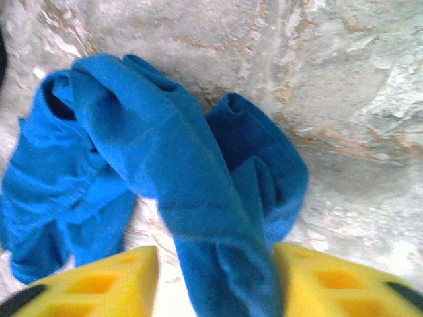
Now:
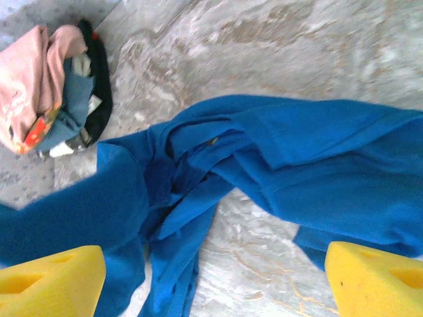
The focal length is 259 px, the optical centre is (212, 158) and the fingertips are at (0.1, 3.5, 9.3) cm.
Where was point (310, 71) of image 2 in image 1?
[228, 20]
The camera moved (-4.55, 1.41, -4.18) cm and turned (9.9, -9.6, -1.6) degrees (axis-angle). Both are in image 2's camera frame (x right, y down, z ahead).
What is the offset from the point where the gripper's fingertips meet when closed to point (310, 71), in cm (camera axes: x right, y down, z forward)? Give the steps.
Match in image 1: (228, 20)
Lens distortion: small
With the camera's turn undone = (228, 20) rotated by (-9.9, 9.6, 1.6) degrees = (273, 72)
Parallax in x = 273 - 310 = -37 px
Pixels from centre = 273 - 212 = 61 px
Depth = (focal length × move right - pixels from centre × move ahead) / parallax = (259 × (-4.55) - 61 × (-4.18)) / (-37) = (-1178.45 - (-254.98)) / (-37) = -923.47 / (-37) = 25.0 cm
Right of the camera = (x - centre x) × depth / focal length = (310 - 212) × 25.0 / 259 = 9.5 cm
Down from the camera = (y - centre y) × depth / focal length = (71 - 158) × 25.0 / 259 = -8.4 cm
From the fingertips = (right, down, depth) - fingertips = (9.5, -8.4, 25.0) - (0.1, 3.5, 9.3) = (9.4, -11.9, 15.7) cm
Between the fingers? no
